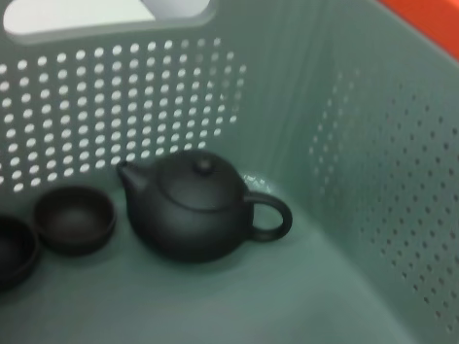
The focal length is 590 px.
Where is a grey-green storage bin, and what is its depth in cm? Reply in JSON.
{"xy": [428, 191], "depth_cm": 32.7}
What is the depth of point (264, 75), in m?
0.378
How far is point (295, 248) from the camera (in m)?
0.403
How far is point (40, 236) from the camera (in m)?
0.347
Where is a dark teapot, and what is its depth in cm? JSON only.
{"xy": [190, 201], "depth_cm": 34.6}
